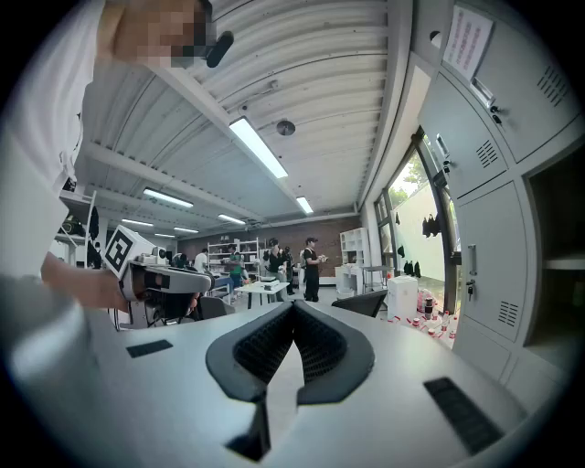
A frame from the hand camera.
Q1. Give me the range from the camera to the surface at (184,138).
A) 147 cm
B) 215 cm
A1. A)

Q2. Range to the surface at (203,125)?
A) 76 cm
B) 137 cm
A2. B)

Q3. From this vantage point, how far off is the surface at (180,247)?
A) 1006 cm
B) 486 cm
A3. B)

Q4. Estimate how far from the lens the surface at (361,182) is.
A) 782 cm
B) 315 cm
C) 1233 cm
D) 496 cm
A4. B)

Q5. At what distance from the camera does the surface at (242,217) appear?
A) 468 cm
B) 720 cm
A5. A)

Q6. Say which is nearer to the lens: the surface at (349,148) or the surface at (388,224).
A) the surface at (388,224)
B) the surface at (349,148)
A6. B)

Q7. What distance is there between the surface at (203,125) and the surface at (361,182)?
A) 650 cm
B) 1240 cm
C) 178 cm
D) 341 cm
A7. D)

